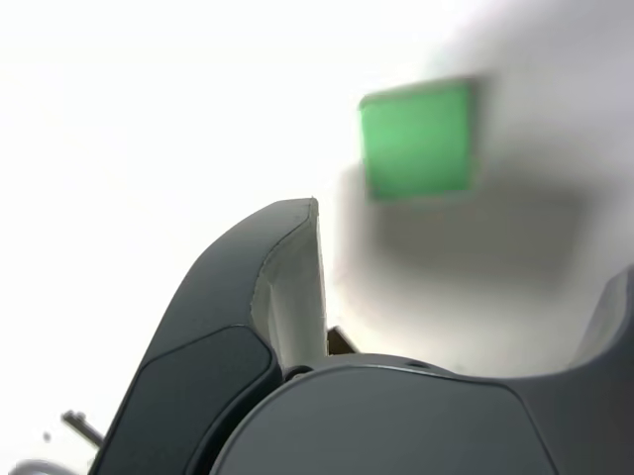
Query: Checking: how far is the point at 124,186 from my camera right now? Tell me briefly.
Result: 229 mm.
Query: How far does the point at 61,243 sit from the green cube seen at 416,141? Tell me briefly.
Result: Approximately 239 mm.
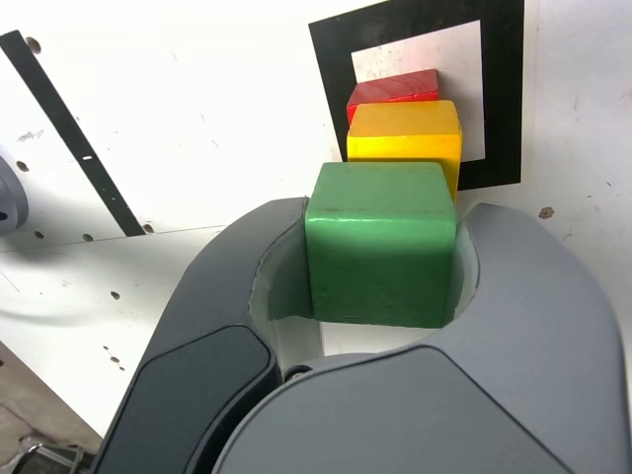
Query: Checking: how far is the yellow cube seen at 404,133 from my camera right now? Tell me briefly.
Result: 133 mm.
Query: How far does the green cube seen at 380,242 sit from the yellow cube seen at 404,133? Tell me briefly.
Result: Approximately 51 mm.
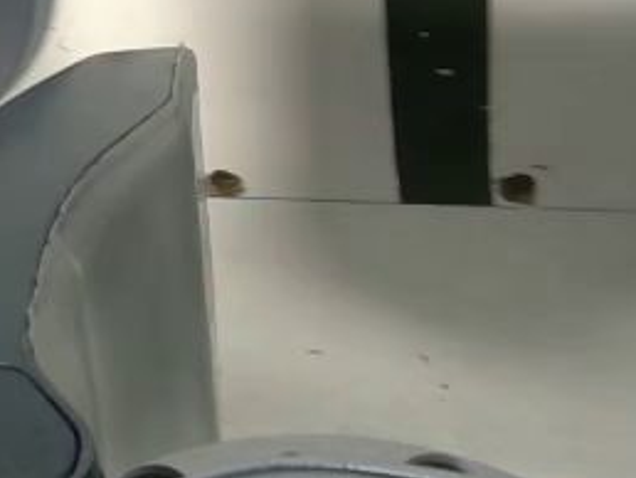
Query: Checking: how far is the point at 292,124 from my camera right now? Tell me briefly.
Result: 207 mm.
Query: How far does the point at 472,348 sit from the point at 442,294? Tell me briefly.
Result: Approximately 19 mm.
